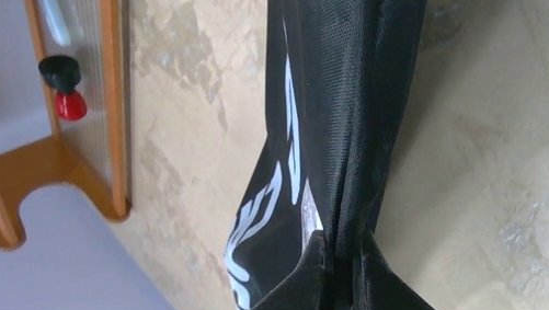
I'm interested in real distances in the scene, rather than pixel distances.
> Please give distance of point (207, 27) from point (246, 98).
6.4cm
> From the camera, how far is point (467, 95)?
25.4cm
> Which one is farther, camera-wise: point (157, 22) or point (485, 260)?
point (157, 22)
